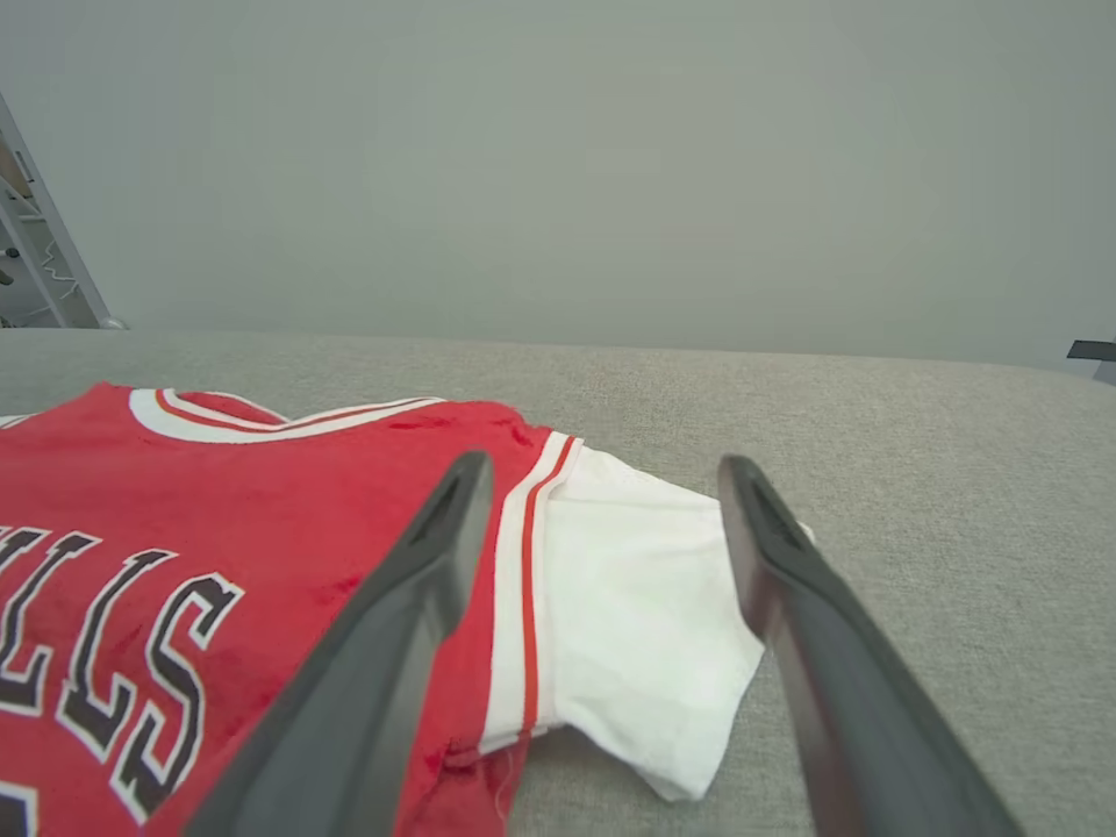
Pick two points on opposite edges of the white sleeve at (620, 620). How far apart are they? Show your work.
Real span ≈ 7.5 cm
Edge pixels: (544, 591), (755, 671)
Span in pixels = √((755 − 544)² + (671 − 591)²) = 226 px
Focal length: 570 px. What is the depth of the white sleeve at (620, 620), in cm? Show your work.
Distance from the camera = focal length × real span ÷ span in pixels = 570 × 7.5 ÷ 226 = 18.9 cm
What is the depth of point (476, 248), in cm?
59.4
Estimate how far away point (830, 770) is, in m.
0.06
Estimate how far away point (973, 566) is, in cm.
22.7
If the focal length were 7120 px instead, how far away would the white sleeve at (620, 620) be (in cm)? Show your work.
Distance from the camera = focal length × real span ÷ span in pixels = 7120 × 7.5 ÷ 226 = 236.3 cm
